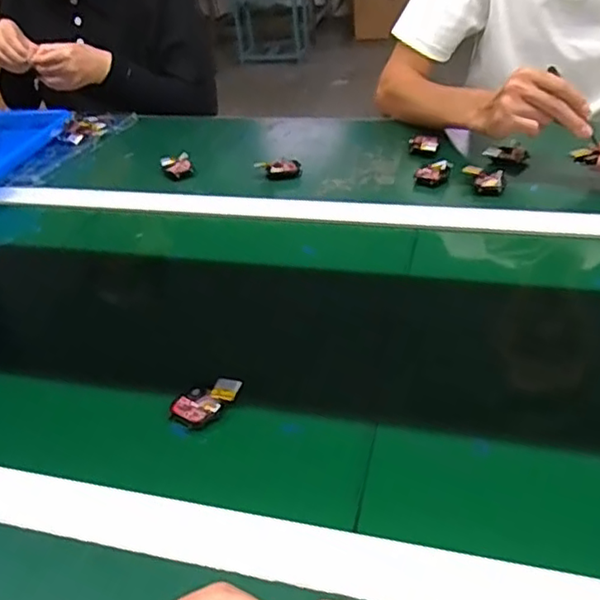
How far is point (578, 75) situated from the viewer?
877mm

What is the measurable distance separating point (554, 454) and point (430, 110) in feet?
1.749

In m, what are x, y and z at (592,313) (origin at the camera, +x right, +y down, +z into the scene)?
(0.445, 0.021, 0.942)

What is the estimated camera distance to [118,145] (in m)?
0.961

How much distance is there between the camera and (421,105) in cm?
85.0

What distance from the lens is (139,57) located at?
3.429ft

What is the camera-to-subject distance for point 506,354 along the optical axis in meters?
1.030

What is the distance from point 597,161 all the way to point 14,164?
76.4 cm

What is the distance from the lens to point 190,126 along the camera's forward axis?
3.192 feet

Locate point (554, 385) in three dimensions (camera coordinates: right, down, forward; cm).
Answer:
(41.7, 14.0, 101.4)

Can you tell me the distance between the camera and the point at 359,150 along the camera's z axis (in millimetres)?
858

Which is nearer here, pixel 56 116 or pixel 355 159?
pixel 355 159

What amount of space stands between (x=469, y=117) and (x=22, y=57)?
0.695 meters

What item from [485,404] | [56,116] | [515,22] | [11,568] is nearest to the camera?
[11,568]

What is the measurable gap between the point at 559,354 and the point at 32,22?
1.072 meters

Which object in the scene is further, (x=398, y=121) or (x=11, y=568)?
(x=398, y=121)

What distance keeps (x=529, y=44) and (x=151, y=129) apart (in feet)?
1.921

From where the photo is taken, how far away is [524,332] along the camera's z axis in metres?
1.002

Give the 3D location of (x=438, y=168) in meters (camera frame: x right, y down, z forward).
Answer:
(0.171, -0.163, 0.762)

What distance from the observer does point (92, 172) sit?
2.972 feet

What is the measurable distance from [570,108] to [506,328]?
411 mm

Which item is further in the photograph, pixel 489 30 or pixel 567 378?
pixel 567 378

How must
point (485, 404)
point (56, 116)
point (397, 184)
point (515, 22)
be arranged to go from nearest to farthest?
1. point (397, 184)
2. point (515, 22)
3. point (56, 116)
4. point (485, 404)
